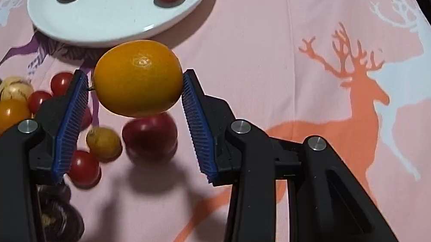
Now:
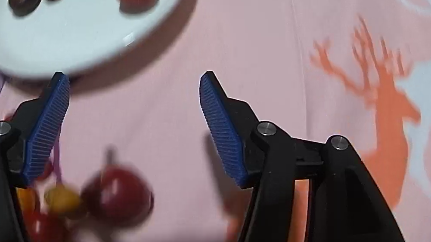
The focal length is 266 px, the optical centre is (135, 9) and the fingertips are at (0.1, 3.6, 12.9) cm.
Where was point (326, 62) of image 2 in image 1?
[311, 52]
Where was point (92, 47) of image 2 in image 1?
[130, 27]
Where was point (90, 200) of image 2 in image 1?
[128, 140]
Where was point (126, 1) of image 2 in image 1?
out of view
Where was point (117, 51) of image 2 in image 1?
[151, 32]
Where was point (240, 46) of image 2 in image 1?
[246, 36]
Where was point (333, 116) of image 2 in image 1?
[315, 89]
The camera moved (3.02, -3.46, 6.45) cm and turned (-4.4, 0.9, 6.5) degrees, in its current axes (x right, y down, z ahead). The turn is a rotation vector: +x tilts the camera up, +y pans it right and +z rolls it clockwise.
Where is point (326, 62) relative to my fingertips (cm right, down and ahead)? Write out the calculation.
Match in image 1: (311, 52)
Lens distortion: too large to triangulate
Depth by eye ≈ 15.8 cm
Right of the camera ≈ 14.2 cm
Down from the camera ≈ 3.9 cm
From the fingertips = (right, down, depth) − fingertips = (14.2, 3.9, 15.8) − (0.1, 3.6, 12.9) = (14.1, 0.3, 2.9) cm
If I closed now, would that point be between the fingertips? no
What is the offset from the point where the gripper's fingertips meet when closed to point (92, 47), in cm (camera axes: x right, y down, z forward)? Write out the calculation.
Match in image 1: (130, 27)
Lens distortion: small
Corrected for the turn = (130, 27) rotated by (4.4, -0.9, -6.5) degrees = (127, 7)
Disparity in y = 7 − 47 = -40 px
Pixels from centre = 7 − 9 = -2 px
Depth = (focal length × move down − pixels from centre × move ahead) ÷ disparity = (266 × (-3.46) − (-2) × 6.45) ÷ (-40) = (-920.36 − (-12.9)) ÷ (-40) = -907.46 ÷ (-40) = 22.7 cm
Right of the camera = (x − centre x) × depth ÷ focal length = (92 − 135) × 22.7 ÷ 266 = -3.7 cm
Down from the camera = (y − centre y) × depth ÷ focal length = (47 − 9) × 22.7 ÷ 266 = 3.2 cm
From the fingertips = (right, down, depth) − fingertips = (-3.7, 3.2, 22.7) − (0.1, 3.6, 12.9) = (-3.8, -0.4, 9.8) cm
If I closed now, would that point be between the fingertips? no
